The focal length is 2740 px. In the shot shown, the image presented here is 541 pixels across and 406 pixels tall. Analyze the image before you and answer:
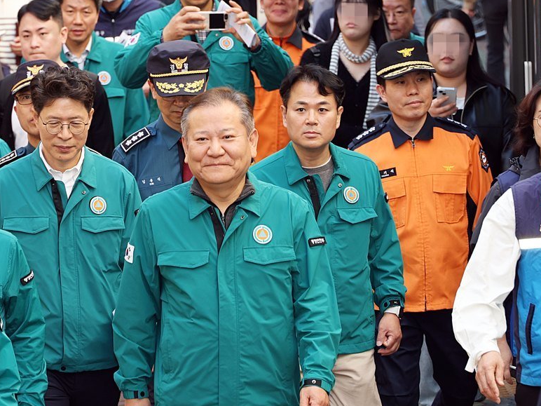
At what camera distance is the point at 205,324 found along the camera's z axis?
1044 centimetres

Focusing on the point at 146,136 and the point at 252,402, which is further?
the point at 146,136

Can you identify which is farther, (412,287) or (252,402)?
(412,287)

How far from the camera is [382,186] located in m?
13.0

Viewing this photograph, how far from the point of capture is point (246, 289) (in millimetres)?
10456

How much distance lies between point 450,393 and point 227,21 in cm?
263

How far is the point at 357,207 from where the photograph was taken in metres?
12.5

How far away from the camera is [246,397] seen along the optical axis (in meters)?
10.5

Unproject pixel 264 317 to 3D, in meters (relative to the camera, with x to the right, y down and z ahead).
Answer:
(-0.02, 0.44, 10.50)

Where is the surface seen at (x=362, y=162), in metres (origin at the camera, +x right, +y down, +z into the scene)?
(0.43, -0.19, 12.69)

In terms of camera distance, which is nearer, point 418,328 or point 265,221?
point 265,221

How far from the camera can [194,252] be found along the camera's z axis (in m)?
10.5

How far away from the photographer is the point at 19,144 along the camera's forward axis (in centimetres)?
1647

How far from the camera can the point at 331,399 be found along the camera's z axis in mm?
12568

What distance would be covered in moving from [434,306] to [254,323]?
9.85ft

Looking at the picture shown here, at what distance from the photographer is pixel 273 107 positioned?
1630 cm

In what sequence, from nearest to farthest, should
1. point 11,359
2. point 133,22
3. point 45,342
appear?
point 11,359 → point 45,342 → point 133,22

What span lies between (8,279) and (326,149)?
2339 millimetres

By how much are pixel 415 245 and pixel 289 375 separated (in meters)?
2.80

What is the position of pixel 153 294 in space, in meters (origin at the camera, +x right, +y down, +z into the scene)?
(-0.46, 0.36, 10.76)

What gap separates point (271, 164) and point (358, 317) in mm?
848

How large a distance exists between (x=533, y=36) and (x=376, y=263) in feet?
21.5

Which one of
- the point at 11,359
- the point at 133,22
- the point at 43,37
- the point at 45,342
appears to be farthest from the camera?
the point at 133,22
